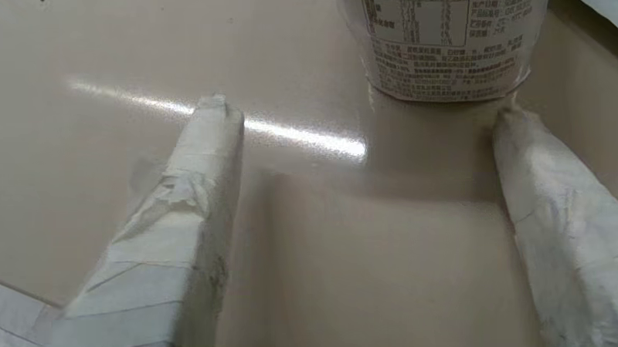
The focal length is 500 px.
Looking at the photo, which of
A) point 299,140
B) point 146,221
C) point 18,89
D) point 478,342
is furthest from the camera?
point 18,89

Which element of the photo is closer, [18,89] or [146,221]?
[146,221]

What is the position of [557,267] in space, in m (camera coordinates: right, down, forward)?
(0.043, 0.016, 0.086)

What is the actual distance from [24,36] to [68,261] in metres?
0.088

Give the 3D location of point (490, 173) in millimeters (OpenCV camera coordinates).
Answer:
(44, 0, 121)

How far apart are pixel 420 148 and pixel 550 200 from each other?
0.043 m

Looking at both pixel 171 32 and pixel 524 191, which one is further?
pixel 171 32

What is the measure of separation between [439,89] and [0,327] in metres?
1.264

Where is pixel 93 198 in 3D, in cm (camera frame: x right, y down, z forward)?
(-6.3, 0.7, 15.0)

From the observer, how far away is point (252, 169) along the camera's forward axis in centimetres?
13.9

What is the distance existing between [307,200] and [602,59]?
0.082 meters

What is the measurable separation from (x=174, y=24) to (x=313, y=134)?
64 mm

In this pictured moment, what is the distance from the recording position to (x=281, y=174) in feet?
0.447

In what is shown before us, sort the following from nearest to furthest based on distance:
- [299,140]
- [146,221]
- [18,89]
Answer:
1. [146,221]
2. [299,140]
3. [18,89]

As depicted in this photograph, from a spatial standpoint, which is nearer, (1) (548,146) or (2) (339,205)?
(1) (548,146)

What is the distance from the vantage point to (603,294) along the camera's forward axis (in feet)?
0.246

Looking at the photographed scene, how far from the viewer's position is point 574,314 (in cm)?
8.0

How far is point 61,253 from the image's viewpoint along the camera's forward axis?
0.482ft

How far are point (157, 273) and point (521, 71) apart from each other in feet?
0.302

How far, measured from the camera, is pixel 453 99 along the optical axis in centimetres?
12.5

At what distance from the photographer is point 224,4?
160 millimetres

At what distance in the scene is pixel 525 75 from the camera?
0.123 meters

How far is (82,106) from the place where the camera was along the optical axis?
162mm
